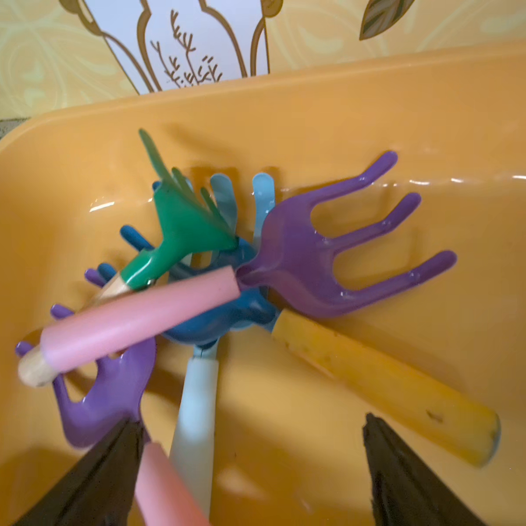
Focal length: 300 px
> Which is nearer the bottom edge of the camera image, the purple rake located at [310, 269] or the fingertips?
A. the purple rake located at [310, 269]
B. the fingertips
B. the fingertips
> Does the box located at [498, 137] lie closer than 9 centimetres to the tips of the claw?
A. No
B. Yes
A. No
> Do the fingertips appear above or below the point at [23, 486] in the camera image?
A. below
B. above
B. above
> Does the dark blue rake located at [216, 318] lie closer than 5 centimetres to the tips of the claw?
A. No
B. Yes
A. No
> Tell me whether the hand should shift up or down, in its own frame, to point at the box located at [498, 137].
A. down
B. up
B. up
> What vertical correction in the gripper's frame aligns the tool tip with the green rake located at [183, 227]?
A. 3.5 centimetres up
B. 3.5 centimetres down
A. 3.5 centimetres up
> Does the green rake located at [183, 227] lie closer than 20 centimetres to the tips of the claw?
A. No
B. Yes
B. Yes
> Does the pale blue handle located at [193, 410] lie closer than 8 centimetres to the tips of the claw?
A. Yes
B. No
A. Yes
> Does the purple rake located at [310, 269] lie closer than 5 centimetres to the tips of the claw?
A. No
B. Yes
A. No
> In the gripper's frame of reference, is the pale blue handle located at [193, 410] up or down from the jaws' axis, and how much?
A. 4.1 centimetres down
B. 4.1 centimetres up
A. 4.1 centimetres down
